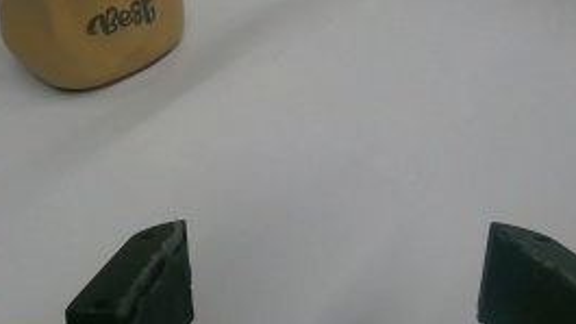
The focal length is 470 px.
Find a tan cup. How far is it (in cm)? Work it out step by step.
Position in the image: (92, 14)
Endpoints: (1, 26), (181, 26)
Size in the image = 181 - 1 = 180 px
True size ≈ 8.0 cm
Depth = focal length × true size / size in the image = 470 × 8.0 / 180 = 20.9 cm
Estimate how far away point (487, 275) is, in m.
0.099
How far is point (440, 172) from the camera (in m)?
0.213
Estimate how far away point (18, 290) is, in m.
0.173
